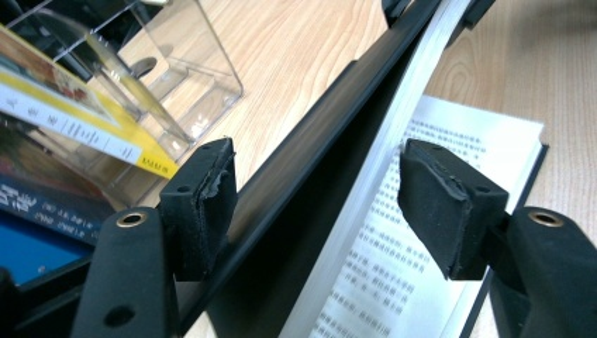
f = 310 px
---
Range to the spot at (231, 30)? ~41.4 cm
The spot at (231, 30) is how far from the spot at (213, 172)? ~38.9 cm
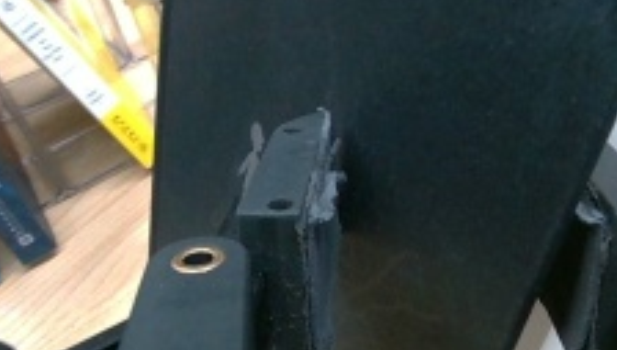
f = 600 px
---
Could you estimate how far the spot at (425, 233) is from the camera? ~9.1 cm
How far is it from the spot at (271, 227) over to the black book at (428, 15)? ~3.7 cm
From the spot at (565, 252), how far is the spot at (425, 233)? ~2.1 cm
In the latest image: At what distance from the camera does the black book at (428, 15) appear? ~8.4 cm
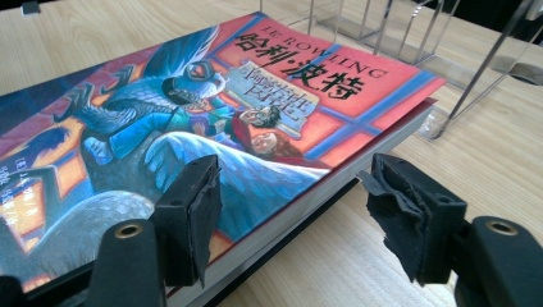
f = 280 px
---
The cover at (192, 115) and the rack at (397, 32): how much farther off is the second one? ~23.3 cm
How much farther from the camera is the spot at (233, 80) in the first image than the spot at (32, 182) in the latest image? 19.5 cm
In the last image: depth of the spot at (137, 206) ~11.3 cm
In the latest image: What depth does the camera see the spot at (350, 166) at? ~12.9 cm
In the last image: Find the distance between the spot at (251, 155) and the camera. ~12.9 cm
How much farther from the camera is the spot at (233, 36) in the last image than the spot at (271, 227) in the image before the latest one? 13.6 cm
